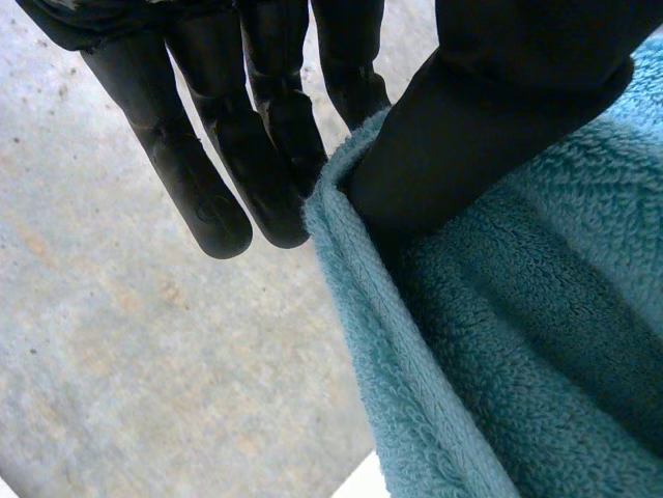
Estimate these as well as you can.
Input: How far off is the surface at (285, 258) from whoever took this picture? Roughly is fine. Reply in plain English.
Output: 68 cm.
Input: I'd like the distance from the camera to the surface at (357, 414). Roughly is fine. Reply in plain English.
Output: It's about 67 cm away.
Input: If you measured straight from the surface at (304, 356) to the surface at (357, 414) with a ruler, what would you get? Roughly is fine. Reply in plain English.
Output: I get 13 cm.
